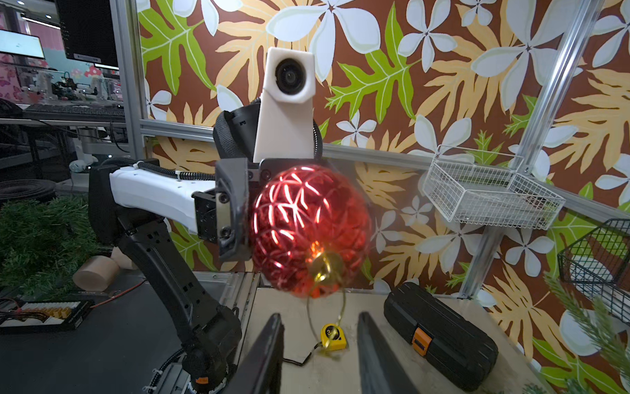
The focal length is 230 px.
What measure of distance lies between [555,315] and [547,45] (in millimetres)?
623

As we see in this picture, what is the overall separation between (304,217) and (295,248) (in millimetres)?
11

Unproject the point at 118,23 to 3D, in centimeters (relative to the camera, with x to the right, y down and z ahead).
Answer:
(-40.1, -32.9, 47.4)

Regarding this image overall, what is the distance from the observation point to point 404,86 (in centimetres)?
57.1

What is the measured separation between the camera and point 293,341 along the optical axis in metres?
0.563

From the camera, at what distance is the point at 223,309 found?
1.434 ft

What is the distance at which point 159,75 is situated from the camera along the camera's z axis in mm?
533

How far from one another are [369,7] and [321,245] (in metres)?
0.597

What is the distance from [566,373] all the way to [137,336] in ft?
3.235

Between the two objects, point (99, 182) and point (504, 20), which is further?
point (504, 20)

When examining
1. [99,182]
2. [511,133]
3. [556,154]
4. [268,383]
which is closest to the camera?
[268,383]

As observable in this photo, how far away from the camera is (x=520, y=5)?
522mm

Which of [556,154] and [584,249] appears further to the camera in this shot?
[556,154]

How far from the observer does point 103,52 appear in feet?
1.927

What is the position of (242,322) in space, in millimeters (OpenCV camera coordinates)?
(-183, 295, 596)

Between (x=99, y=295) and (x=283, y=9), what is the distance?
2.586 ft

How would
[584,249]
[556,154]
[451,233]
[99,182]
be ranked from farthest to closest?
1. [451,233]
2. [556,154]
3. [584,249]
4. [99,182]

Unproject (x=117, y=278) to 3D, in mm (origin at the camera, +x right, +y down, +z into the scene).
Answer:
(-551, 211, 662)

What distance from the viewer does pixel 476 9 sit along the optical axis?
0.519 meters

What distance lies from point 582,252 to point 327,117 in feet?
2.143

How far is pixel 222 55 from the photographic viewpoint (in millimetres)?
524

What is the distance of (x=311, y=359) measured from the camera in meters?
0.531

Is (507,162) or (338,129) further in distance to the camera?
(507,162)
